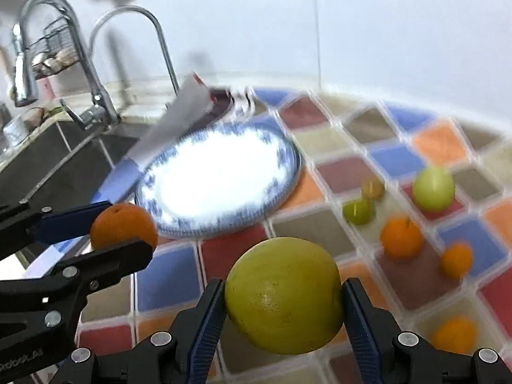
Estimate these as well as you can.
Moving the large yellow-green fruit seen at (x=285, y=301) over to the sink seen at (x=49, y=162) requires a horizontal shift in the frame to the left.
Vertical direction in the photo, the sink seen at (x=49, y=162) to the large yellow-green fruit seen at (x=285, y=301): down.
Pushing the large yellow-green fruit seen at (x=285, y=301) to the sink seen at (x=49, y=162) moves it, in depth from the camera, farther
